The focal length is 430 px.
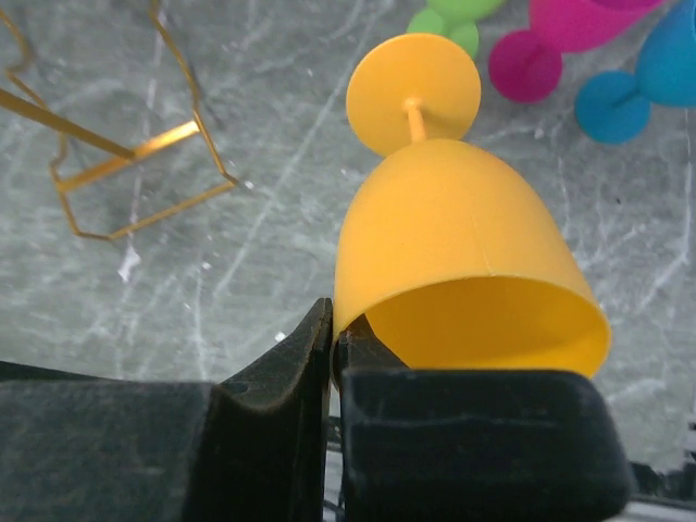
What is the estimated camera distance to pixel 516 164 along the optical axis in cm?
43.3

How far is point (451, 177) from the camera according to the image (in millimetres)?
127

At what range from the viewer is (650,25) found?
428 millimetres

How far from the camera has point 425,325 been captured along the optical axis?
0.17 m

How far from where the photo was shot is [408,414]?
32mm

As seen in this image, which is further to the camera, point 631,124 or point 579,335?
point 631,124

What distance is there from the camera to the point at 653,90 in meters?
0.33

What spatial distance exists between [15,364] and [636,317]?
0.65 metres

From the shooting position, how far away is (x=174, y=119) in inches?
17.35

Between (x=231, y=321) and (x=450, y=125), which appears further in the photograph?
(x=231, y=321)

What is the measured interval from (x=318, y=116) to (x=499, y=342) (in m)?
0.34

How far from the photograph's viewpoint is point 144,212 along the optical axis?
442 millimetres

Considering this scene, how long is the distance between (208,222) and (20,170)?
8.22 inches

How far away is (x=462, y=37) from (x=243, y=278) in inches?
13.02

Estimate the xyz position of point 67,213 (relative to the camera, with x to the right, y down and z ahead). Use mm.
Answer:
(-299, -46, 439)

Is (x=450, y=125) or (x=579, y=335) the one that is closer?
(x=579, y=335)

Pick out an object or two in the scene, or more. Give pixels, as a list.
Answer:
- orange glass (468, 239)

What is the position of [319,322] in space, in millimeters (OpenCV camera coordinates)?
(-10, 18, 119)
